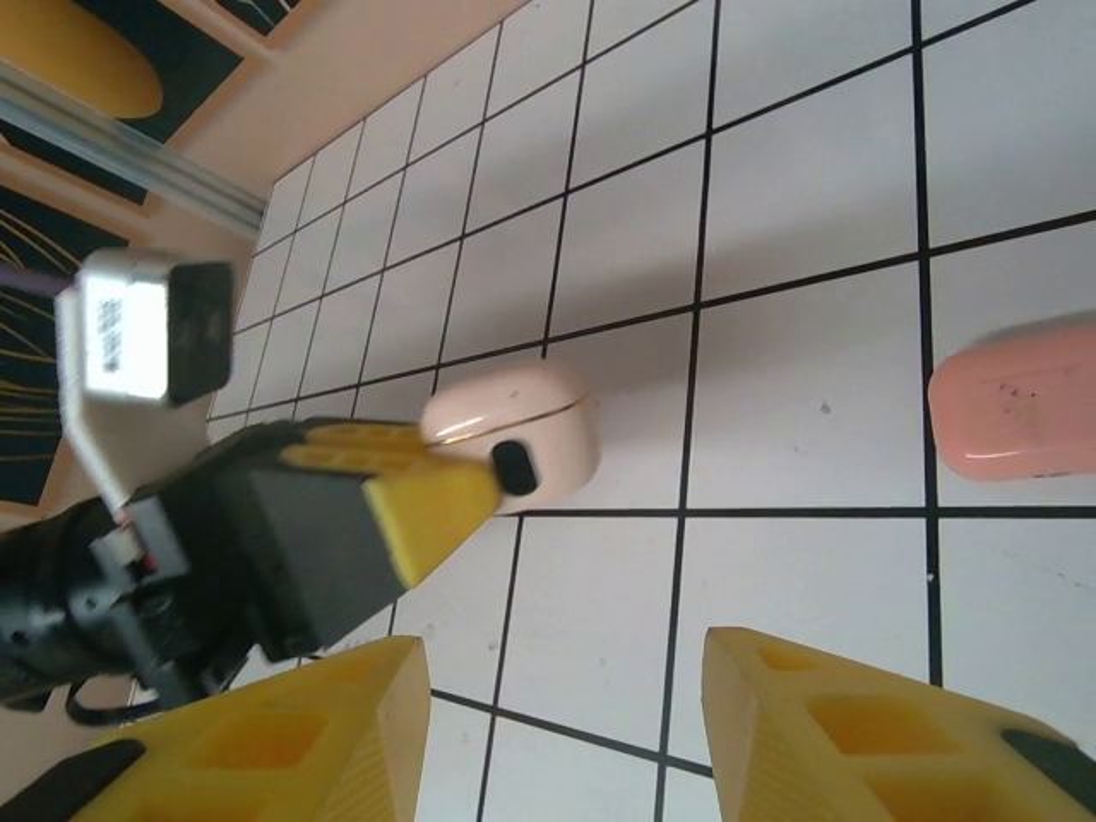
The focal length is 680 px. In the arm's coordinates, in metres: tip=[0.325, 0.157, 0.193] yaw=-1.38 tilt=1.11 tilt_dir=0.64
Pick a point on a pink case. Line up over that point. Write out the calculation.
Pink case: pixel (1011, 401)
Spot straight below the gripper: (937, 716)
Offset right in the image ~ 0.049 m
Offset up in the image ~ 0.086 m
Image right, in the arm's axes = (cos(yaw), sin(yaw)) = (cos(-1.38), sin(-1.38)) = (0.190, -0.982)
Image up, in the arm's axes = (-sin(yaw), cos(yaw)) = (0.982, 0.190)
Move = offset right * image right + offset up * image up = 0.049 * (0.190, -0.982) + 0.086 * (0.982, 0.190) = (0.094, -0.032) m
Goal = tip + move = (0.325, 0.157) + (0.094, -0.032) = (0.419, 0.125) m
Distance to move = sqrt(0.094**2 + (-0.032)**2) = 0.099 m
Lined up before moving (within 0.02 m)? 0.099 >= 0.02, so no
